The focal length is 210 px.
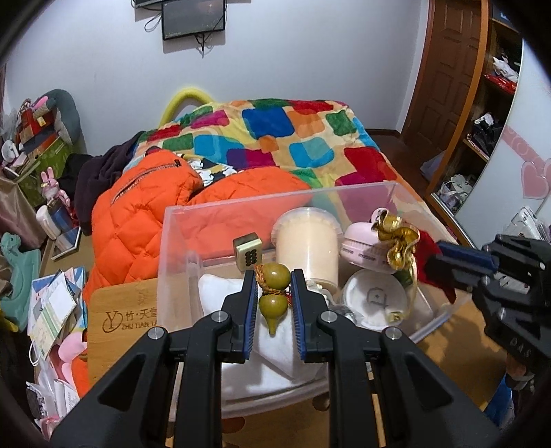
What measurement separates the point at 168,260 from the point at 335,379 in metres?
0.127

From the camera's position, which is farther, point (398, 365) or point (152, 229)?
point (152, 229)

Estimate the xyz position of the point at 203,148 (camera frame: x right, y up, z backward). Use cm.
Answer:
(-21.2, 21.5, -56.5)

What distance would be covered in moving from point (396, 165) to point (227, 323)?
1.945 m

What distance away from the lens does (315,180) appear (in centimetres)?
56.0

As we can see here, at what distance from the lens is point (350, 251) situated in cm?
17.1

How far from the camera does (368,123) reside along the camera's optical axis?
1893mm

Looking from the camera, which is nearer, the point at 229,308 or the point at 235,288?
the point at 229,308

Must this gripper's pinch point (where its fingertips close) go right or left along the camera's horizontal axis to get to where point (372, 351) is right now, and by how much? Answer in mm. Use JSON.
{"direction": "right", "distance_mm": 35}

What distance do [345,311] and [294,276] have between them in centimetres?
5.3

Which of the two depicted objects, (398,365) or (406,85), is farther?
(406,85)

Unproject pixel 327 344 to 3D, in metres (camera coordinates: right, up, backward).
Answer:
(0.019, -0.044, -0.066)

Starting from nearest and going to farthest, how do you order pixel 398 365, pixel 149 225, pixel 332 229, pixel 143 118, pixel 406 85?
pixel 398 365
pixel 332 229
pixel 149 225
pixel 143 118
pixel 406 85

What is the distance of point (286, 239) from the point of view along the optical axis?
0.574ft

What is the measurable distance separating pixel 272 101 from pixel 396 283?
751mm

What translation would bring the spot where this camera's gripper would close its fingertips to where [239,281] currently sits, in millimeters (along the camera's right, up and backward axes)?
(-30, -13, -36)

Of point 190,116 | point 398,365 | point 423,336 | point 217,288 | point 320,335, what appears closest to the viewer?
point 398,365

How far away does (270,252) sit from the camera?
230 mm

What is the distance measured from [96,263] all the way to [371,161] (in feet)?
2.301

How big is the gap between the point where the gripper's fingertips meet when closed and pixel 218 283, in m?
0.056

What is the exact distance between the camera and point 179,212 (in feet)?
0.550

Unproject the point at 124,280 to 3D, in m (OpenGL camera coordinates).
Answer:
(-0.215, -0.081, -0.235)

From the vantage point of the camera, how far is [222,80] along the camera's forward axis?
1191 mm

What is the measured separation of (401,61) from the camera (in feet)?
4.403

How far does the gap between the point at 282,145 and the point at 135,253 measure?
1.736 ft

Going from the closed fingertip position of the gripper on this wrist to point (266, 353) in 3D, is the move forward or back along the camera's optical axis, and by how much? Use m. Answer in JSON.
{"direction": "back", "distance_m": 0.019}

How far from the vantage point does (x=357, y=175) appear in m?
0.532
